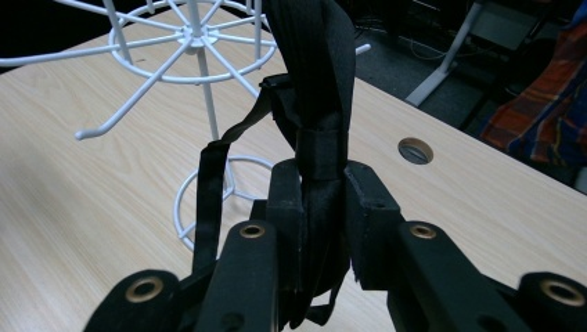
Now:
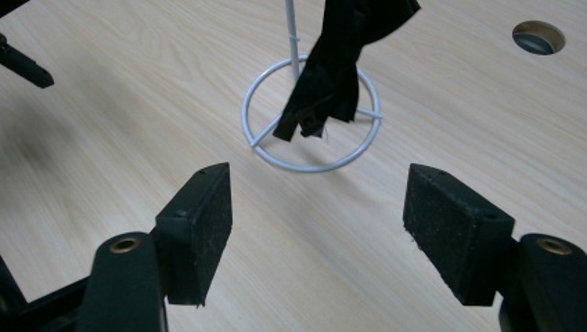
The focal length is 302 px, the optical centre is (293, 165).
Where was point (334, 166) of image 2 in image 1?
hidden
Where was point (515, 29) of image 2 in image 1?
[400, 143]
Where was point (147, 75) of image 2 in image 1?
[86, 165]
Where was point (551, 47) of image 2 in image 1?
[426, 158]
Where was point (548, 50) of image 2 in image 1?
[423, 160]
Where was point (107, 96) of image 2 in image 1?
[40, 184]
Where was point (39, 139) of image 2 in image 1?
out of view
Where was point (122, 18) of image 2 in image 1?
[69, 110]
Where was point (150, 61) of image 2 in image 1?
[91, 152]
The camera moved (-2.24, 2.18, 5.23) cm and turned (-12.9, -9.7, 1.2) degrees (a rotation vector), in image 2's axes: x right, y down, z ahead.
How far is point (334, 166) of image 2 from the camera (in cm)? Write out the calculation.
Same point in image 1: hidden, so can't triangulate
Depth ≈ 27.3 cm
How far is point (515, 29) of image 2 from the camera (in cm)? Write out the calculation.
Same point in image 1: (400, 143)
Lens distortion: small
Without the rotation = (400, 143) rotated by (12.9, 9.7, -1.2) degrees = (467, 64)
Shift in x = 467 - 515 = -48 px
Pixels from centre = 467 - 293 = 174 px
Depth = (focal length · move right - pixels from centre · move ahead) / shift = (302 · (-2.24) - 174 · 5.23) / (-48) = (-676.48 - 910.02) / (-48) = -1586.5 / (-48) = 33.1 cm
